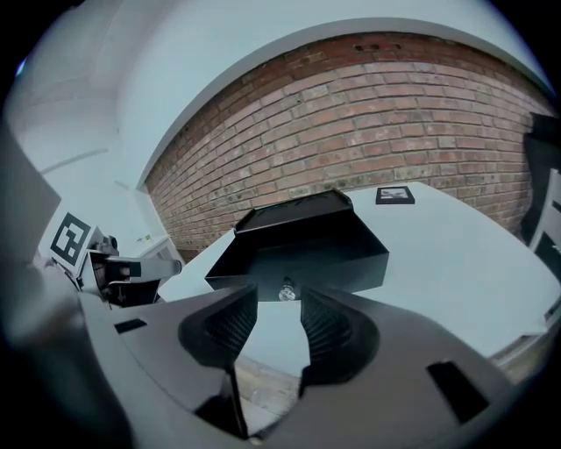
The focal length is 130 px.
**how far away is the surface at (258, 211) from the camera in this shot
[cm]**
36.7 cm.

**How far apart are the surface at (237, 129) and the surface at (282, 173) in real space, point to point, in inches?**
13.2 in.

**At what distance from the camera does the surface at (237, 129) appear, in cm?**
58.0 cm.

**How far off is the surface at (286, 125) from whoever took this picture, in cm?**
50.6 cm.

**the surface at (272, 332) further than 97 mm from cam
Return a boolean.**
True

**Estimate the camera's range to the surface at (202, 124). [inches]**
24.6 in.

